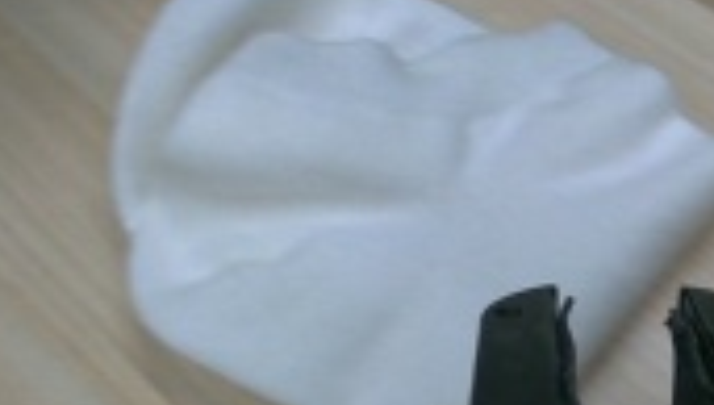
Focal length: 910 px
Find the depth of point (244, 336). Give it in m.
The camera is 0.150 metres from point (244, 336).
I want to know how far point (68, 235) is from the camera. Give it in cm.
Around 17.3 centimetres.
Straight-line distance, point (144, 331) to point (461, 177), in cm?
Estimated: 5.9 centimetres.
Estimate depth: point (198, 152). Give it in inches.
The depth is 6.5 inches.
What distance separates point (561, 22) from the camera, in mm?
I'd say 179 millimetres.
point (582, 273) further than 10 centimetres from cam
yes
